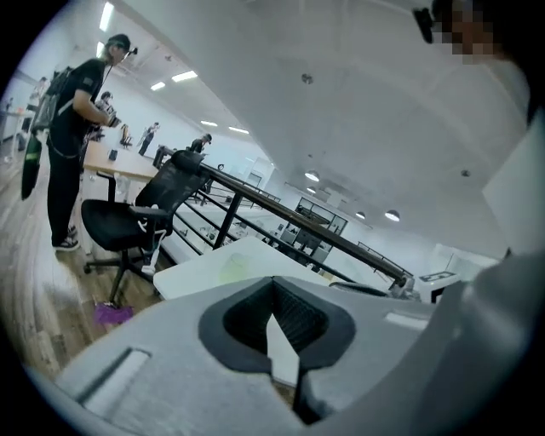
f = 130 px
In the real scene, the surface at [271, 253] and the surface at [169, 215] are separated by 31.0 in, point to point.
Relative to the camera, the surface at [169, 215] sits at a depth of 31.7 in.
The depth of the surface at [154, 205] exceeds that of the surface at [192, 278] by 19.3 in.
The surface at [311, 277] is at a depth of 25.6 in.
